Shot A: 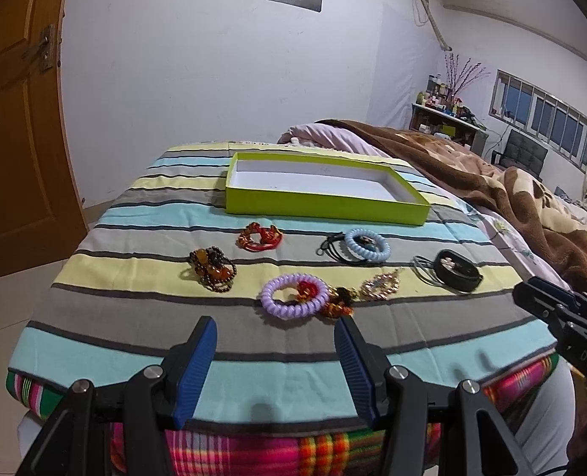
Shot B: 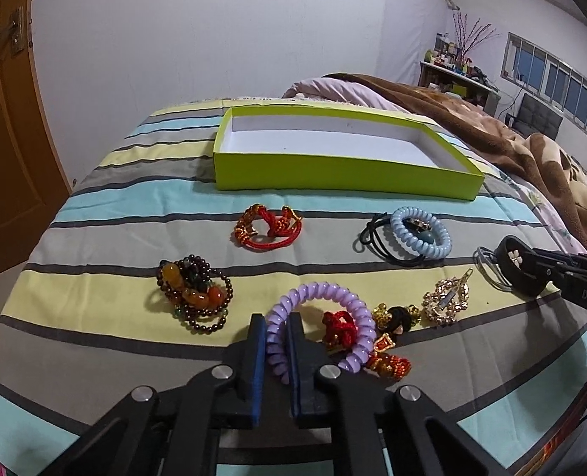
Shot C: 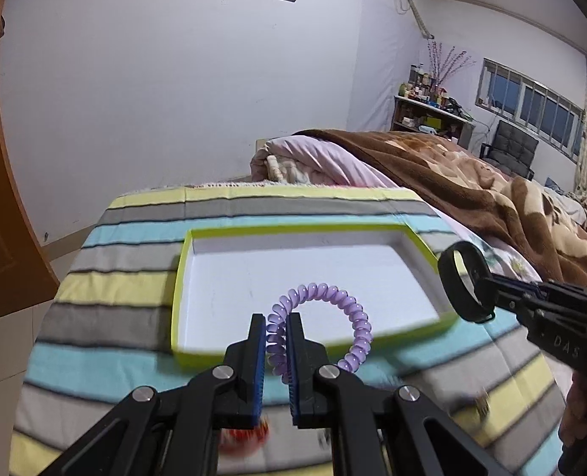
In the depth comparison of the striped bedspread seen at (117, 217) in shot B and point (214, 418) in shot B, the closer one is point (214, 418) in shot B.
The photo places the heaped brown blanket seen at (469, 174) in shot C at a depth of 93cm.
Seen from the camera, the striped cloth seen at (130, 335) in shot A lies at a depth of 15cm.
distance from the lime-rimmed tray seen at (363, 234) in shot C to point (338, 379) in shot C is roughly 27cm
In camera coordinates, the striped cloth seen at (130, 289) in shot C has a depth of 23cm.
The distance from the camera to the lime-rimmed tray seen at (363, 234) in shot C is 32cm.
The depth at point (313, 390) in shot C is 7cm.
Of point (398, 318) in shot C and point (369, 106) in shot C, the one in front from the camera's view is point (398, 318) in shot C.
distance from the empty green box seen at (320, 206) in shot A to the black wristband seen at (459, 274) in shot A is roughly 18cm
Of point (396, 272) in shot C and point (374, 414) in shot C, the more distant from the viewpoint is point (396, 272) in shot C.
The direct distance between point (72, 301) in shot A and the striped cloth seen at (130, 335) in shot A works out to 8cm.
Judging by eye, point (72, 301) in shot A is 16cm from the camera.
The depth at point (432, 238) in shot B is 18cm.
